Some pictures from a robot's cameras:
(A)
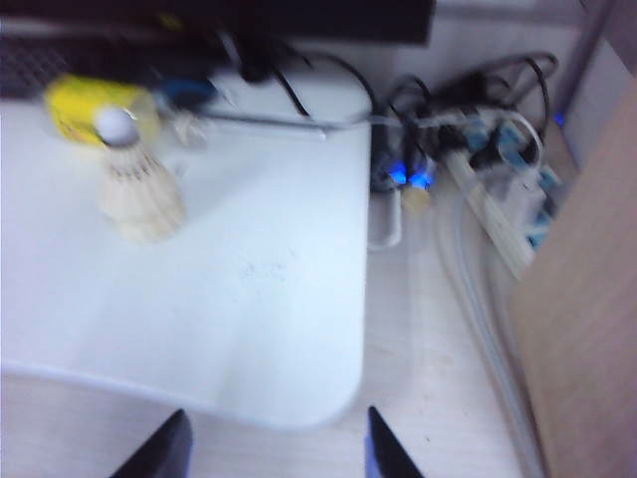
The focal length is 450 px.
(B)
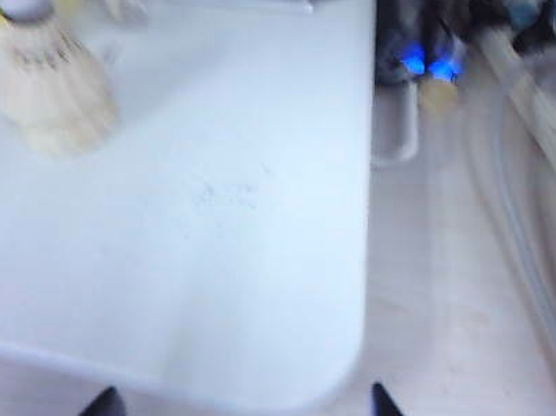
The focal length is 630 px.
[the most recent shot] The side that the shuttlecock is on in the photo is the left.
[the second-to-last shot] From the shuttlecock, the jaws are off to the right as seen in the photo.
